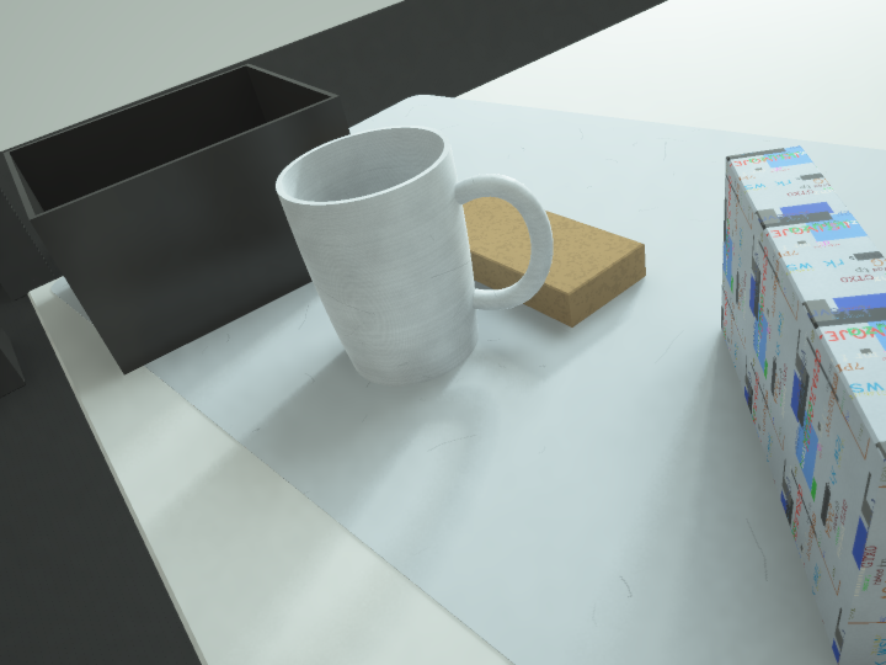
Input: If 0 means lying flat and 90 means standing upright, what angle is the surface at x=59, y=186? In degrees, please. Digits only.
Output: 90
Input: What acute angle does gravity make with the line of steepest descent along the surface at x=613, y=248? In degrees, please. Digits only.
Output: 90
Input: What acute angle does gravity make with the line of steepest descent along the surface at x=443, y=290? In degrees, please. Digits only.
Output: 3
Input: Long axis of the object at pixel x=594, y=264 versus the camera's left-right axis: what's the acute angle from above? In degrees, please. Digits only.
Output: 52
